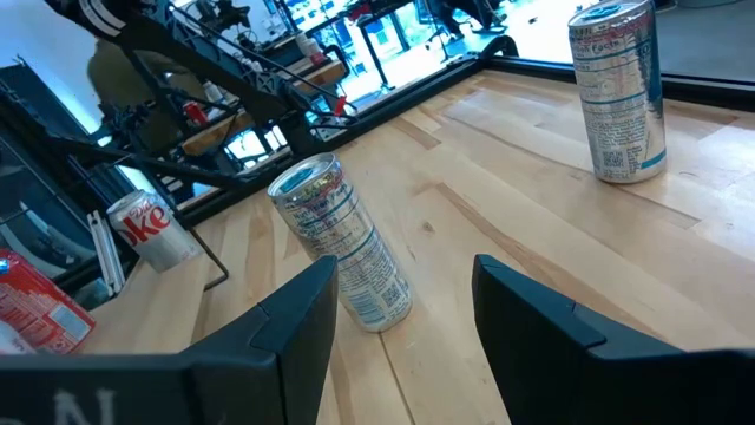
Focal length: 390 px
> How far ahead, along the approach direction, is the red can at column 40, row 312 from the gripper fingers? Roughly is fine.
Approx. 208 mm.
> Which direction, left or right, aligns the end effector with the red can at column 40, row 312?
Left.
> From the gripper's perspective, how far above or below its aim is the red can at column 40, row 312? Roughly is fine.
Down 160 mm.
